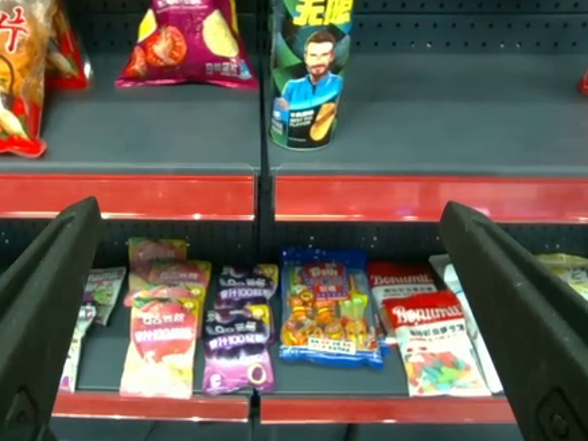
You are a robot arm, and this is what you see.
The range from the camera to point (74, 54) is 51.2 centimeters.
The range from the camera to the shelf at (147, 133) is 43.5 centimeters.
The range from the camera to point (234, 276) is 80.9 centimeters.
